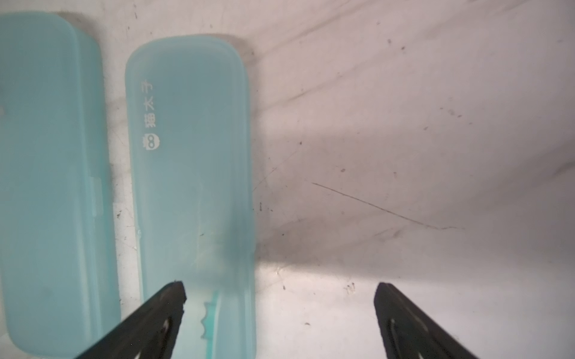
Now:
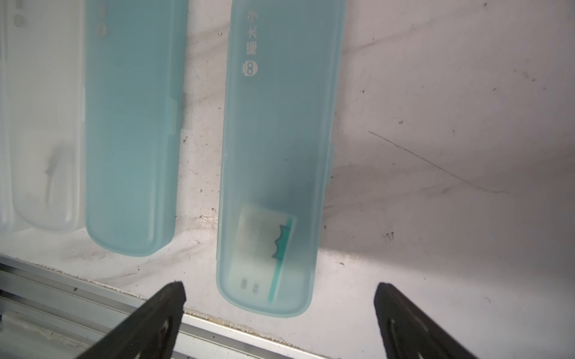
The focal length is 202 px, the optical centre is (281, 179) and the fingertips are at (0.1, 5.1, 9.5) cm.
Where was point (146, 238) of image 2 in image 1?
[82, 335]
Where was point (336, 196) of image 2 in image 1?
[291, 253]
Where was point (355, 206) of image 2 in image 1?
[311, 261]
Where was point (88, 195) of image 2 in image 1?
[6, 298]
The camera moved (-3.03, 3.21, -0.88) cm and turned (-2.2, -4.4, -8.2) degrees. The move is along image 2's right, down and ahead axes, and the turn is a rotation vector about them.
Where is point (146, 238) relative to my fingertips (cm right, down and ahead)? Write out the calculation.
In image 1: (82, 335)
Lens distortion: small, but non-square pixels can throw off triangulation
Depth by eye ≈ 16.1 cm
Right of the camera ≈ -10.8 cm
Down from the camera ≈ 4.4 cm
Offset = (right, down, depth) - fingertips = (-10.8, 4.4, 16.1) - (0.1, 5.1, 9.5) = (-10.9, -0.7, 6.6) cm
Is that point where the fingertips would close? no
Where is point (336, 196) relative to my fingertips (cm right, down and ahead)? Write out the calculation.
In image 1: (291, 253)
Lens distortion: small
Corrected for the turn = (291, 253) rotated by (2.2, 4.4, 8.2) degrees = (296, 246)
Parallax in y = 246 - 196 = 50 px
Pixels from centre = 246 - 179 = 67 px
Depth = (focal length · move down - pixels from centre · move ahead) / parallax = (202 · 3.21 - 67 · (-0.88)) / 50 = (648.42 - (-58.96)) / 50 = 707.38 / 50 = 14.1 cm
Right of the camera = (x - centre x) · depth / focal length = (336 - 281) · 14.1 / 202 = 3.8 cm
Down from the camera = (y - centre y) · depth / focal length = (196 - 179) · 14.1 / 202 = 1.2 cm
Offset = (right, down, depth) - fingertips = (3.8, 1.2, 14.1) - (0.1, 5.1, 9.5) = (3.7, -3.9, 4.6) cm
Is that point where the fingertips would close? no
